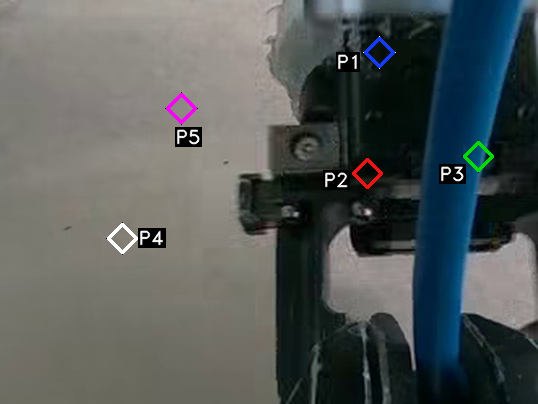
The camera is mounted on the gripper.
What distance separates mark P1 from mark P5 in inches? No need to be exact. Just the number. 5
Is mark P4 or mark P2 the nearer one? mark P2
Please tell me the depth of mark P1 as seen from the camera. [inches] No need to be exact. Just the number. 4
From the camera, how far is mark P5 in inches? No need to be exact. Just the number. 9
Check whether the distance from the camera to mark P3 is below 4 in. Yes.
